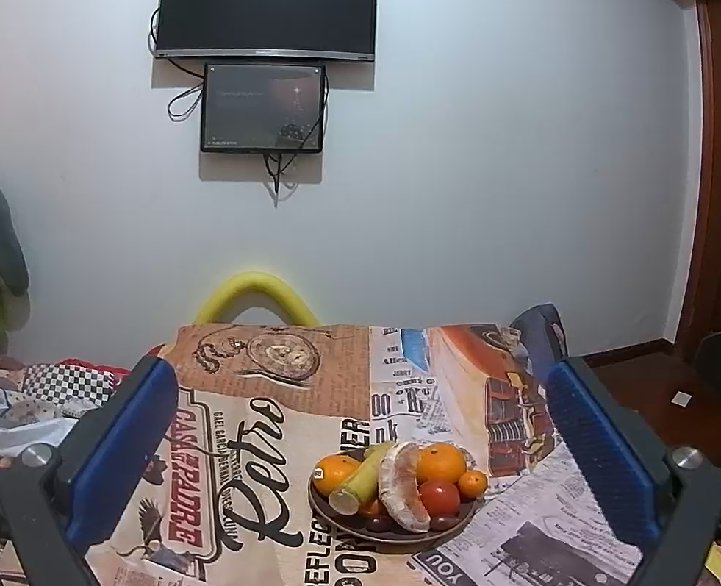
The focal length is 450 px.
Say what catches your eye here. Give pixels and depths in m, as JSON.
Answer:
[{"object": "red tomato", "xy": [438, 497], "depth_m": 0.451}, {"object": "newspaper-print cloth", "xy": [231, 566], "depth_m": 0.382}, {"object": "peeled pomelo segment", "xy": [400, 484], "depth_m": 0.439}, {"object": "green-yellow fruit", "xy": [359, 481], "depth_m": 0.437}]

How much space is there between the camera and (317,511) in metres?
0.473

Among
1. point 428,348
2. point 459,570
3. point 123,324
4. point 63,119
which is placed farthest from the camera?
point 123,324

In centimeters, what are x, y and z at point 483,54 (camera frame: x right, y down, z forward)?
(45.8, -86.1, 144.7)

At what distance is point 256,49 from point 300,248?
2.216 ft

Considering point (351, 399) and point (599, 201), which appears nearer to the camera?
point (351, 399)

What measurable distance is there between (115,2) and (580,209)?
1.974 metres

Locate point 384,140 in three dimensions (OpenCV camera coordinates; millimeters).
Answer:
(83, -515, 1473)

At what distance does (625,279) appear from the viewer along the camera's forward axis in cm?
189.4

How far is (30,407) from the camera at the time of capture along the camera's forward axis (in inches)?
24.73

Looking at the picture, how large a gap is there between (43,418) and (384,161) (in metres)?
1.273

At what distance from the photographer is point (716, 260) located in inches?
67.14

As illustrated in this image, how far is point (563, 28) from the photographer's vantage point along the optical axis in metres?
1.470

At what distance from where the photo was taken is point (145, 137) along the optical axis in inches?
51.40

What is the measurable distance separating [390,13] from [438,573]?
5.131 ft

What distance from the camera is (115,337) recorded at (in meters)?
1.476

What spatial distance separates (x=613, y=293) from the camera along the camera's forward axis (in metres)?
1.896

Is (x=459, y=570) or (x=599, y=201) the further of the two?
(x=599, y=201)
